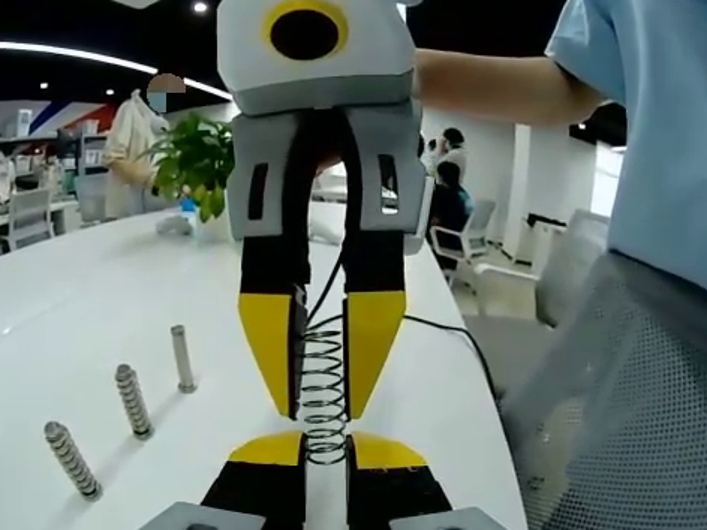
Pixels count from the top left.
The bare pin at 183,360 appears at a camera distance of 214mm.
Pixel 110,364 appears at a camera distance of 227mm.
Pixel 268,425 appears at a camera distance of 201mm.
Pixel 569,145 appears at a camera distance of 3533mm.
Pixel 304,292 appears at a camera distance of 122mm.
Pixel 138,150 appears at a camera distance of 1076mm.
